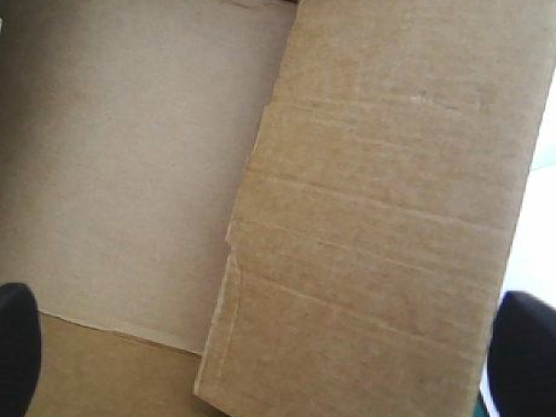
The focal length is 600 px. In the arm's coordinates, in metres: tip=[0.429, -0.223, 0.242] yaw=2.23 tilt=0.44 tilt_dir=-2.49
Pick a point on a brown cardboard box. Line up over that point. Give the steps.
Brown cardboard box: at (93, 187)
Where the gripper would land: (259, 267)
Offset right in the picture ≈ -0.080 m
Offset up in the picture ≈ 0.037 m
Picture right, in the arm's axes = (cos(yaw), sin(yaw)) = (cos(2.23), sin(2.23)) = (-0.612, 0.790)
Picture up, in the arm's axes = (-sin(yaw), cos(yaw)) = (-0.790, -0.612)
Move = offset right × picture right + offset up × picture up = -0.080 × (-0.612, 0.790) + 0.037 × (-0.790, -0.612) = (0.020, -0.086) m
Target = tip + move = (0.429, -0.223) + (0.020, -0.086) = (0.449, -0.309) m
Distance to move = √(0.020² + (-0.086)²) = 0.088 m
Already lined up (within 0.02 m)? 0.088 ≥ 0.02, so no
